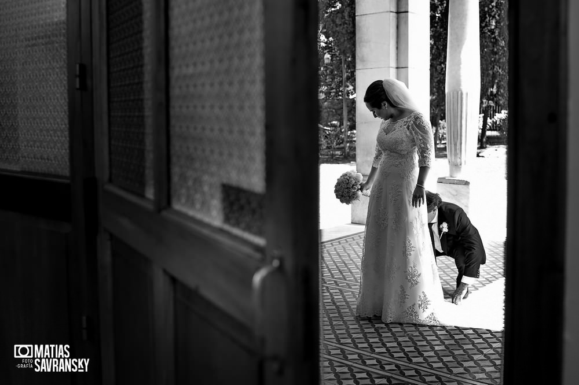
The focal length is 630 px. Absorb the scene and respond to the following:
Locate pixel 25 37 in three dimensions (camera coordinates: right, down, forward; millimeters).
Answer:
(-1165, -684, 2762)

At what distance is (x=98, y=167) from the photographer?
2.36 m

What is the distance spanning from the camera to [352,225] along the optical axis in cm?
944

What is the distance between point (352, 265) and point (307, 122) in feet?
19.6

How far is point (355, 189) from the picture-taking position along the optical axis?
17.8ft

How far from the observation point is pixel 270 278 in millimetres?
1137

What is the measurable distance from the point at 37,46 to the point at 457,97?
741 cm

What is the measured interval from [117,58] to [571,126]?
4.66ft

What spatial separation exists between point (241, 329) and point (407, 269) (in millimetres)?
3585

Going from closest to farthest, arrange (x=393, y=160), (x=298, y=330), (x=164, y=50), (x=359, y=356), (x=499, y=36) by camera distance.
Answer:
(x=298, y=330)
(x=164, y=50)
(x=359, y=356)
(x=393, y=160)
(x=499, y=36)

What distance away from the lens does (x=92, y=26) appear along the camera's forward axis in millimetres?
2293

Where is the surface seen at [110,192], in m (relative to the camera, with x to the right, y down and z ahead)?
(-0.64, 0.00, 2.22)

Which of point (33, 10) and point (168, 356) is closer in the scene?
point (168, 356)

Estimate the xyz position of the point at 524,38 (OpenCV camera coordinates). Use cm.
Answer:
(65, -43, 174)

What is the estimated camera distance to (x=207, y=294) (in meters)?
1.43

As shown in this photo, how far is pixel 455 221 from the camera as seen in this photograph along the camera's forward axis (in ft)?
17.3

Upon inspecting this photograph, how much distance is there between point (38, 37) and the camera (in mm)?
2688

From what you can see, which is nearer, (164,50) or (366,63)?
(164,50)

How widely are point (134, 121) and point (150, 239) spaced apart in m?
0.40

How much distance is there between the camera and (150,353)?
1860mm

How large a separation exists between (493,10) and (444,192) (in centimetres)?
1103

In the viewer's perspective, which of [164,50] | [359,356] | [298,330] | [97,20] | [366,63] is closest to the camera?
[298,330]

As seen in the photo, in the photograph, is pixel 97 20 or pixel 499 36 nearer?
pixel 97 20
